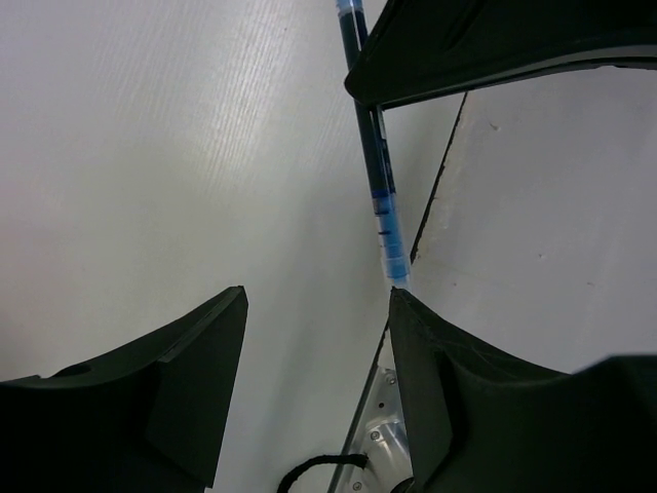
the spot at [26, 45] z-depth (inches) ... 14
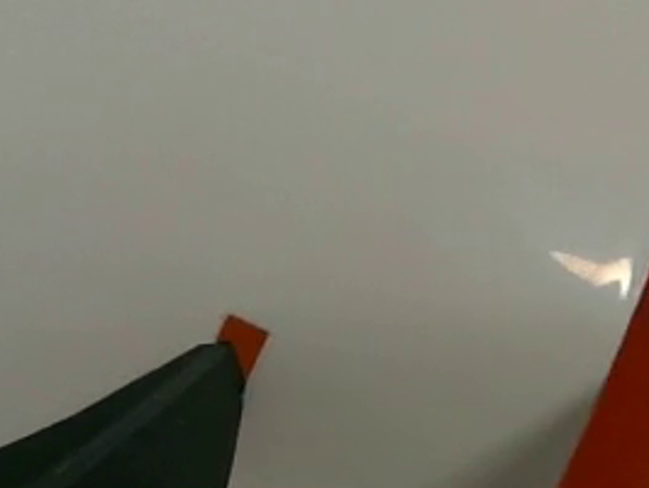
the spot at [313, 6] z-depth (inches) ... 6
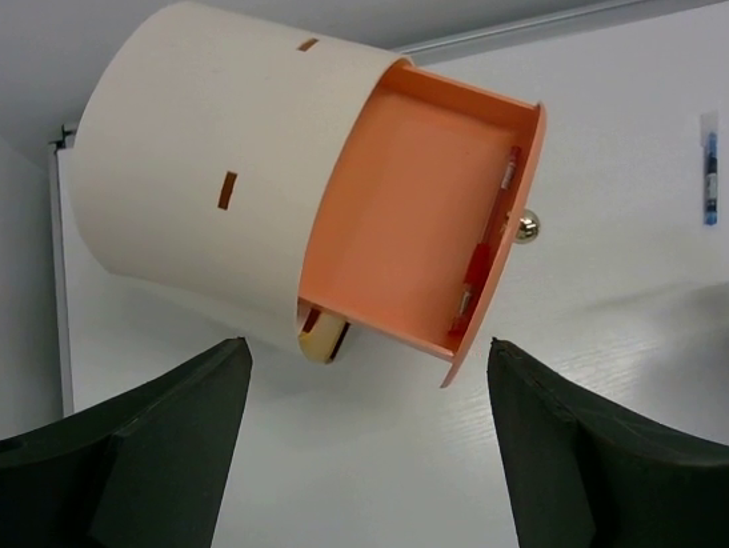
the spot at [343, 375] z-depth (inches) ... 20
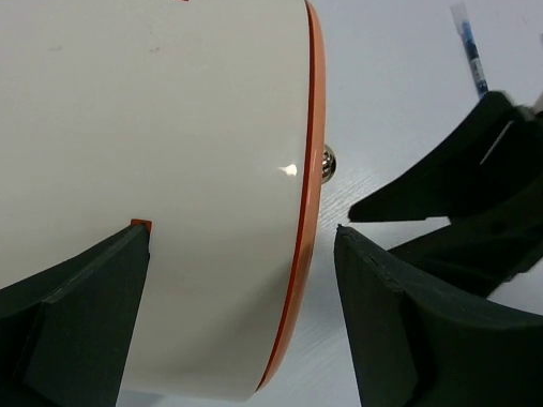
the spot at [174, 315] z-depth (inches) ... 6
